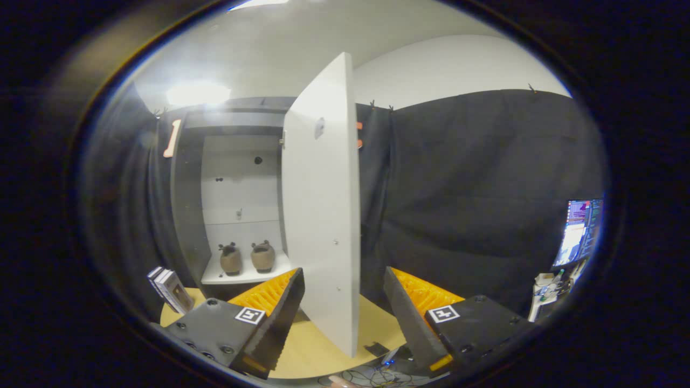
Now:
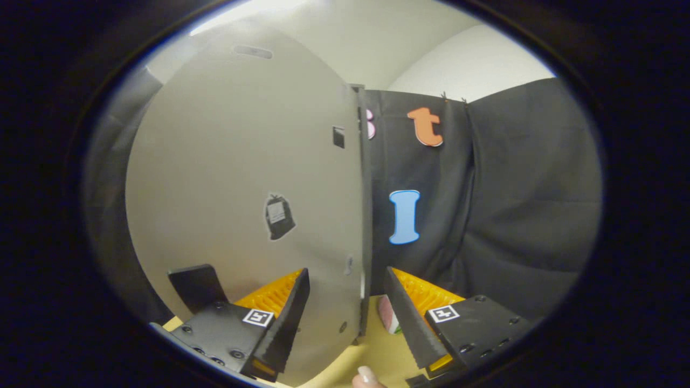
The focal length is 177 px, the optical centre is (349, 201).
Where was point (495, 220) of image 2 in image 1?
[407, 209]
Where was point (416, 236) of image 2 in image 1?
hidden
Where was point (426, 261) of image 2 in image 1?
hidden
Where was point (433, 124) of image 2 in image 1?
[357, 129]
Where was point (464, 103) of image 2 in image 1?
[390, 110]
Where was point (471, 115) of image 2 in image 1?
[394, 121]
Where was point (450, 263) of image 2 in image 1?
[373, 247]
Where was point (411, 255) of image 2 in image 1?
hidden
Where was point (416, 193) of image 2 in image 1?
hidden
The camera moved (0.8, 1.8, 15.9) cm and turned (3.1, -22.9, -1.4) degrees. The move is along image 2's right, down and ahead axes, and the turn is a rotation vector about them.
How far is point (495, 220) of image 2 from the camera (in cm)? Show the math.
Same point in image 1: (407, 209)
Lens distortion: too large to triangulate
Depth by eye: about 62.6 cm
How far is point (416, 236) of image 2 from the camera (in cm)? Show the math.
Same point in image 1: hidden, so can't triangulate
Depth by eye: about 79.7 cm
